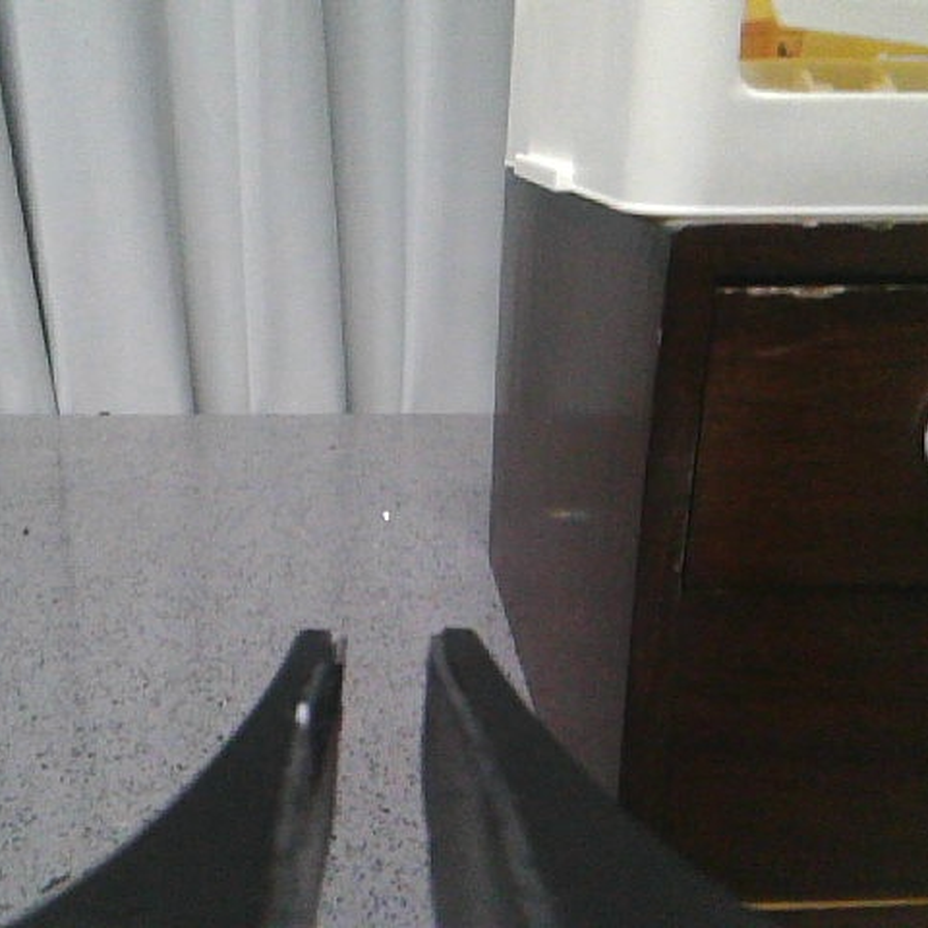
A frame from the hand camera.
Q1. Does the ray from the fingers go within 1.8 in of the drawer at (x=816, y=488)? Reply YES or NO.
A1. NO.

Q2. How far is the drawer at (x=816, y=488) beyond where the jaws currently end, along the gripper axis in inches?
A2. Roughly 5 in.

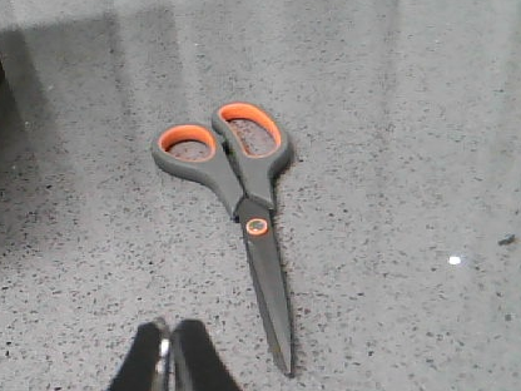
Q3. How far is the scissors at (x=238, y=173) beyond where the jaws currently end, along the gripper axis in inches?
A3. Roughly 9 in.

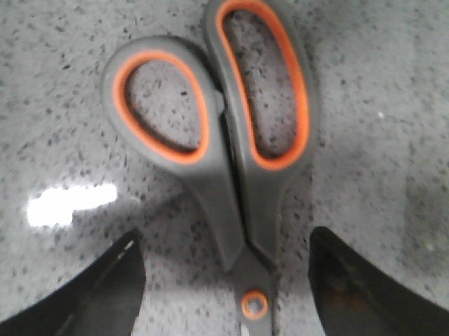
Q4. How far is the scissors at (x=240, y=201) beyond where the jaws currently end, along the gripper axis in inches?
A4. Roughly 1 in.

